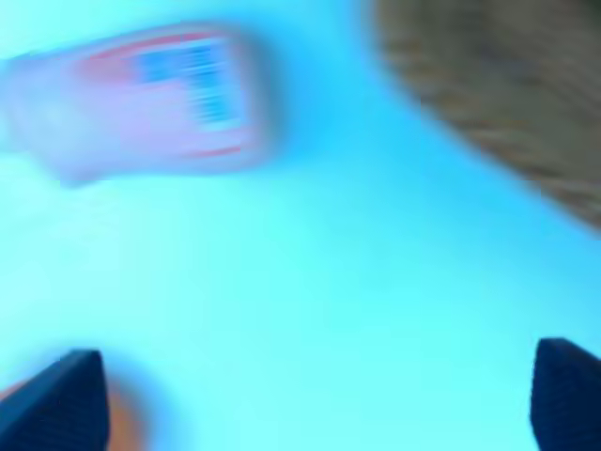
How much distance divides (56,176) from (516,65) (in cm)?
17.8

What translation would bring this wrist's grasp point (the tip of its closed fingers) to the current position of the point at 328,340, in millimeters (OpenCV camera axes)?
(8, 16, 122)

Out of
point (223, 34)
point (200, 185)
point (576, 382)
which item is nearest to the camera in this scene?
point (576, 382)

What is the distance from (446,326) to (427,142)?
0.08 metres

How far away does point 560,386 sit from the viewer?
107mm

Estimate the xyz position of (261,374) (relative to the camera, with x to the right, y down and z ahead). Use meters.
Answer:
(-0.016, 0.062, 0.245)

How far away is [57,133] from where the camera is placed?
19.7 cm

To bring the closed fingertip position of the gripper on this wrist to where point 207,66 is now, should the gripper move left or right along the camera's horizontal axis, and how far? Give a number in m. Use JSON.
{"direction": "left", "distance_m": 0.035}

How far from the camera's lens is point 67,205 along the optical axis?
22.9cm

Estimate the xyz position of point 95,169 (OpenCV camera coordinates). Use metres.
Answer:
(-0.074, -0.022, 0.206)

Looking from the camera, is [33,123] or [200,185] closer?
[33,123]

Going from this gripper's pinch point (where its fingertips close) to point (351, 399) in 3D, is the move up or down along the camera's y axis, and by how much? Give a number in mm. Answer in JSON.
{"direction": "down", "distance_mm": 43}

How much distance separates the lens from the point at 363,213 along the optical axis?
0.750 ft

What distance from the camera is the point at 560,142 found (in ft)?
0.69

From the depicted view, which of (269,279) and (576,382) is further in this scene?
(269,279)

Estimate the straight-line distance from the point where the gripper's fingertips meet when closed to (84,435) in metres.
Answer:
0.05

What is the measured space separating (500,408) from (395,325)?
0.06 meters

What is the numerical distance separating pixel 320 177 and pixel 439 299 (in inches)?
2.81

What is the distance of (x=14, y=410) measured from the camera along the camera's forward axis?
0.303 feet

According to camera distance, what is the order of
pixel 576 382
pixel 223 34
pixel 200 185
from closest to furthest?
1. pixel 576 382
2. pixel 223 34
3. pixel 200 185

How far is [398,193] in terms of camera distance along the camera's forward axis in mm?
227

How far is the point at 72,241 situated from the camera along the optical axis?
0.23 meters

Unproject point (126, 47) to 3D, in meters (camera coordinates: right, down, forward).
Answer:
(-0.056, -0.059, 0.186)

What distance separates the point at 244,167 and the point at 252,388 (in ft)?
0.32

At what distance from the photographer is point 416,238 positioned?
9.08 inches

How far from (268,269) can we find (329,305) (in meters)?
0.03

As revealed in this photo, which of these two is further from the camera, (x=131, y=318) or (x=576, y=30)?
(x=131, y=318)
